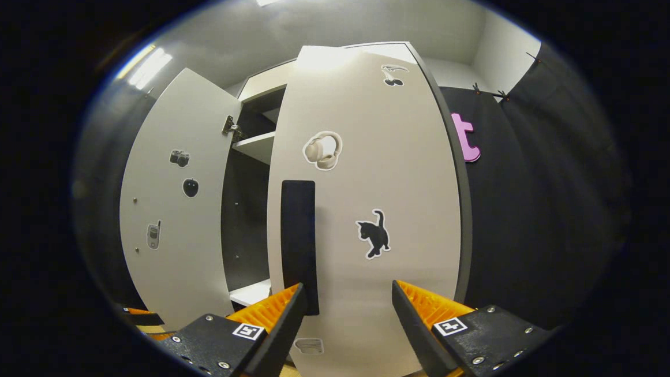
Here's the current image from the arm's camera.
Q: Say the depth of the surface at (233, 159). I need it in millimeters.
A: approx. 443mm
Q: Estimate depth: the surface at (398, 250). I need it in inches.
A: approx. 7.6in
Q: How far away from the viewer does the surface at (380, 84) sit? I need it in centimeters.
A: approx. 24.6cm
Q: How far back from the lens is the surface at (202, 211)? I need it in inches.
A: approx. 13.0in
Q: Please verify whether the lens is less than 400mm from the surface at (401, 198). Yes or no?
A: yes
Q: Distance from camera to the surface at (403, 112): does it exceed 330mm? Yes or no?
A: no
